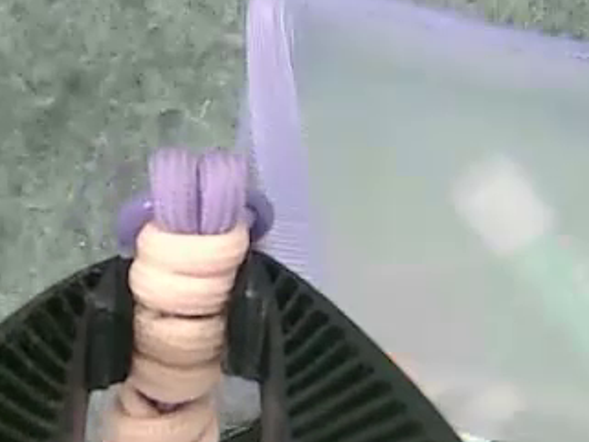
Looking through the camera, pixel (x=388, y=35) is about 23.6 centimeters away.
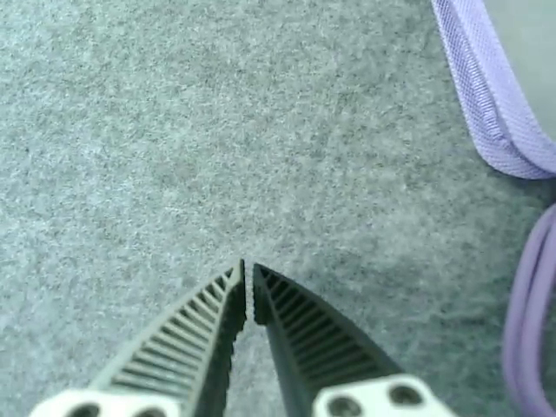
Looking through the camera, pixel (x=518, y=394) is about 13.1 centimeters away.
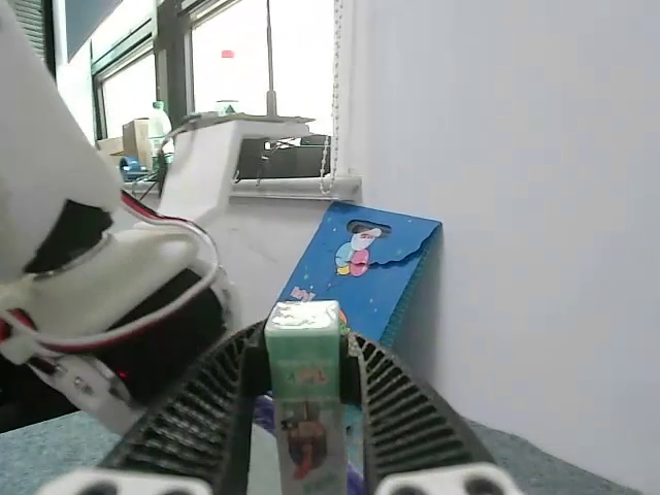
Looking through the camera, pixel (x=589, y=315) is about 42.9 centimeters away.
